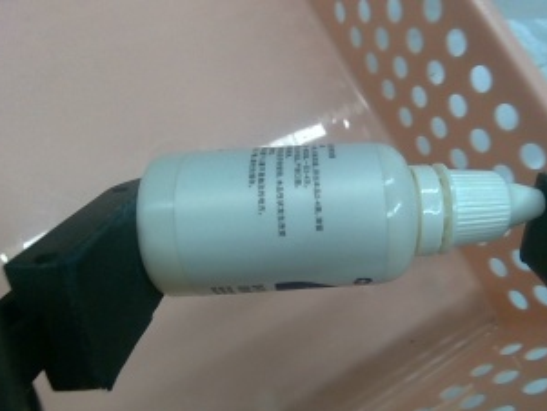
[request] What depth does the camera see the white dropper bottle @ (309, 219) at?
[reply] The white dropper bottle @ (309, 219) sits about 0.068 m away.
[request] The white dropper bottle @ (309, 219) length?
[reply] I'd put the white dropper bottle @ (309, 219) at 0.077 m.
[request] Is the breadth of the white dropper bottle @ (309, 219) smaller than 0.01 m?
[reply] no
